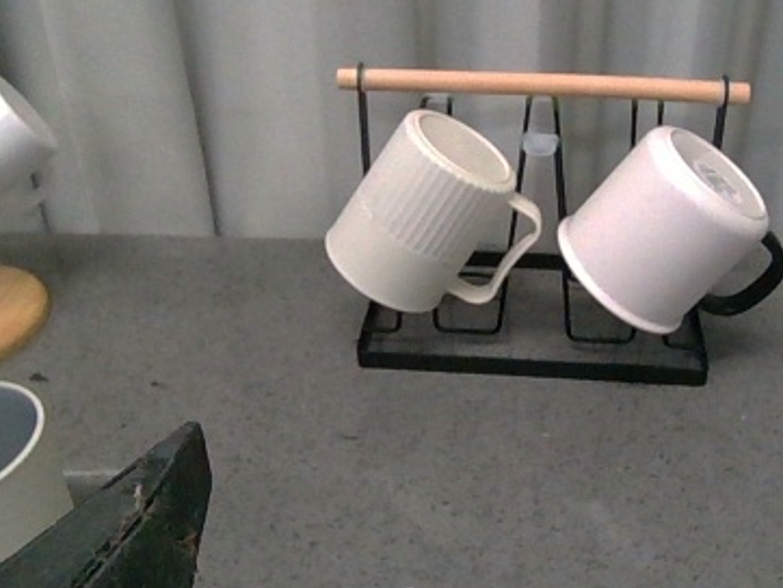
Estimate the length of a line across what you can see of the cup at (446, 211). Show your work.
Actual size ~ 11.8 cm
Edge pixels: (384, 303), (492, 146)
Size in pixels = sqrt((492 - 384)**2 + (303 - 146)**2) = 191 px
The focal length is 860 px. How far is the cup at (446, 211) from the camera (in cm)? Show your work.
Depth = focal length * actual size / size in pixels = 860 * 11.8 / 191 = 53.1 cm
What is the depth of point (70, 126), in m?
0.662
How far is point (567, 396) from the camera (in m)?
0.540
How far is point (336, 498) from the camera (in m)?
0.467
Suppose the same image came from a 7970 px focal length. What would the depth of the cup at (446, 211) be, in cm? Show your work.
Depth = focal length * actual size / size in pixels = 7970 * 11.8 / 191 = 492.4 cm
